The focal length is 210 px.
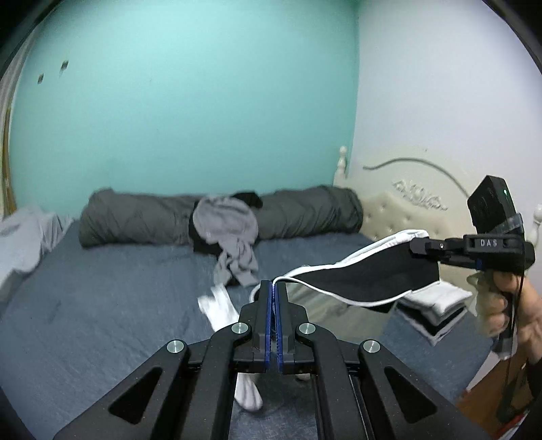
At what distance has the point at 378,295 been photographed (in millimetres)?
164

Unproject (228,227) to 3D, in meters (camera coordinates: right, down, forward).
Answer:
(-0.211, -0.009, 1.005)

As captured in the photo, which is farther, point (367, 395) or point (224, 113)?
point (224, 113)

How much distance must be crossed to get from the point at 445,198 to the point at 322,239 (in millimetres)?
759

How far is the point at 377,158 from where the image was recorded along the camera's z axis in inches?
45.10

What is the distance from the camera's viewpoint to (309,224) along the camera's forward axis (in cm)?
122.6

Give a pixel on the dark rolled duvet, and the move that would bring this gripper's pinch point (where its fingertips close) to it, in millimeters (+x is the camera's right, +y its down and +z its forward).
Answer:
(136, 217), offset (-680, -97, 758)

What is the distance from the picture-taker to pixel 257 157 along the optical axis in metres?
1.292

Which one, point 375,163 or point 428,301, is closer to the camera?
point 428,301

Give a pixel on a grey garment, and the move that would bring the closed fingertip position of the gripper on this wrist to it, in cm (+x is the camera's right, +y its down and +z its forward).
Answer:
(234, 240), offset (-17.6, 1.9, 84.6)

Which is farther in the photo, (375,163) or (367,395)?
(375,163)

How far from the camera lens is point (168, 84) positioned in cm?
90.8

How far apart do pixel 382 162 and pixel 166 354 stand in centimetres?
135.7

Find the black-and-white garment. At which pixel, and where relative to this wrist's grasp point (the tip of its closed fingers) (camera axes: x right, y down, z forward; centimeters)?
(366, 281), offset (8.5, 1.1, 3.8)

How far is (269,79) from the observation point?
43.19 inches

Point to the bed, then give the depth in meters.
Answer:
[102, 305], 0.516 meters

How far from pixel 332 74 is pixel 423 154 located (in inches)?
35.44

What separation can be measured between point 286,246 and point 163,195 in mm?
808

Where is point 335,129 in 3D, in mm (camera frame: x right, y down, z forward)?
(479, -748, 1376)

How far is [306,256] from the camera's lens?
3.470ft

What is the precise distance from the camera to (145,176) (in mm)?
1076
